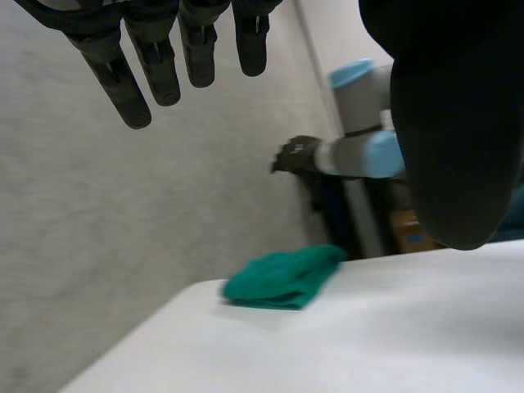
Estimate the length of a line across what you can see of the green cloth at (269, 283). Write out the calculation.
Actual span ≈ 23.9 cm
Edges: (221, 291), (334, 273)
Span in the image = sqrt((334 - 221)^2 + (291 - 273)^2) = 114 px
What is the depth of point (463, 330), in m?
0.391
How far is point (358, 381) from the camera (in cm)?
37.2
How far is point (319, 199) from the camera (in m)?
1.957
